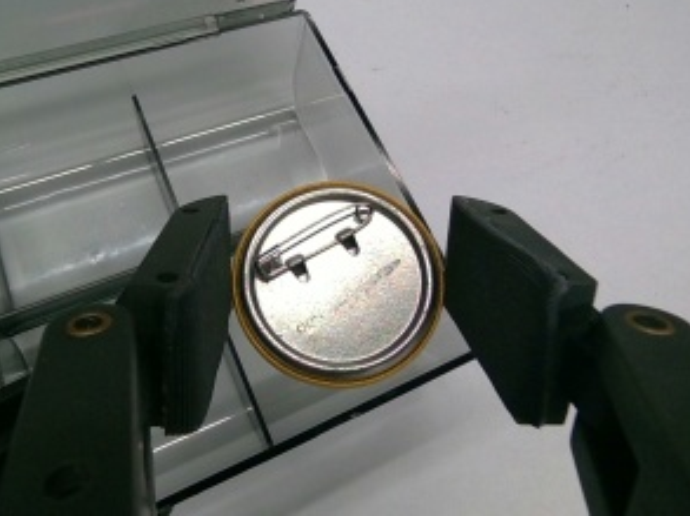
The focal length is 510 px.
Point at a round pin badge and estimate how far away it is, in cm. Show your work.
Position in the image: (337, 279)
Opposite edges: (234, 283), (441, 283)
Apparent span = 441 - 234 = 207 px
Real span ≈ 4.0 cm
Distance from the camera = focal length * real span / apparent span = 510 * 4.0 / 207 = 9.9 cm
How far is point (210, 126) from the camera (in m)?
0.20
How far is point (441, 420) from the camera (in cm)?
16.8
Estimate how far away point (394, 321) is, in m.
0.10
